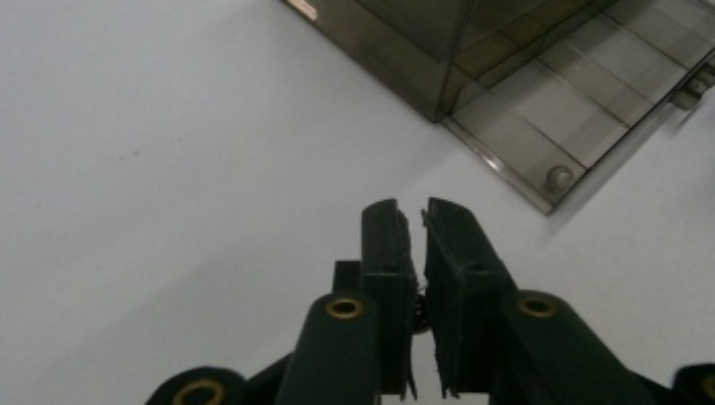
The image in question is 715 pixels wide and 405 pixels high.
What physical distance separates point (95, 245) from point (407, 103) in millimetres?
148

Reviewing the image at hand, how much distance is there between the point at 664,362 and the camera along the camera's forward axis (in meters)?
0.158

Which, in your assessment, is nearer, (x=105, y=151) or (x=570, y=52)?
(x=105, y=151)

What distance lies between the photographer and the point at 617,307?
16.8 cm

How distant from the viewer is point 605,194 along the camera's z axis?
0.651ft

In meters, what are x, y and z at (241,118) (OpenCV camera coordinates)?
(-0.053, -0.039, 0.208)

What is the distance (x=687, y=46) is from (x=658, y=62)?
0.030m

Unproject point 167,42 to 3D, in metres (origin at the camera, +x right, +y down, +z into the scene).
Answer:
(-0.098, -0.083, 0.232)

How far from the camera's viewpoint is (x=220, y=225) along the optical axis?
0.578ft

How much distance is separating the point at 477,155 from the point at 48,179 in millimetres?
182

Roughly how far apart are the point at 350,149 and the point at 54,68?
148 mm

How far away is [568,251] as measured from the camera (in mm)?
181

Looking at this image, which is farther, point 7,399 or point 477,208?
point 477,208

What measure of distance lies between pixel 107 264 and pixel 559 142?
20.2cm

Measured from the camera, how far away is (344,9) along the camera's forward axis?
0.706 feet

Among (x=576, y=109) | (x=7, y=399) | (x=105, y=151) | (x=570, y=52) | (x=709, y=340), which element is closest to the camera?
(x=7, y=399)

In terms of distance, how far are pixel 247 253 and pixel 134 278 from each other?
0.133ft

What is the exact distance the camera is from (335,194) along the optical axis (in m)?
0.188

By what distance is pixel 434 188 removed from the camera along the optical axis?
0.194 metres

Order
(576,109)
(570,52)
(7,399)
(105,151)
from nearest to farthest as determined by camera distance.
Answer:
(7,399) → (105,151) → (576,109) → (570,52)

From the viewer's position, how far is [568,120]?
0.223 meters

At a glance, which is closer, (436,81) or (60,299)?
(60,299)

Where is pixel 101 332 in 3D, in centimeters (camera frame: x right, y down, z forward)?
(-8.6, 4.4, 15.1)
